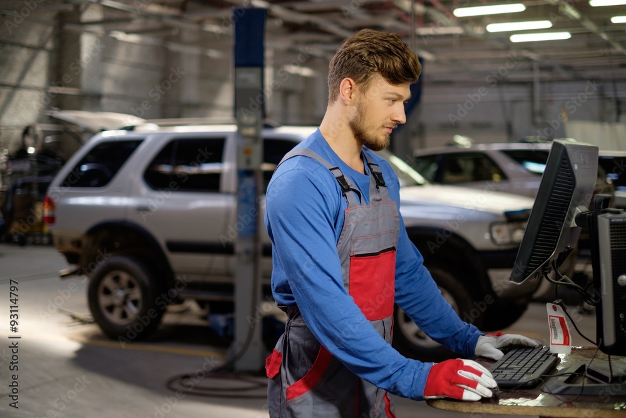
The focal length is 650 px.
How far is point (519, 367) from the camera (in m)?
1.792
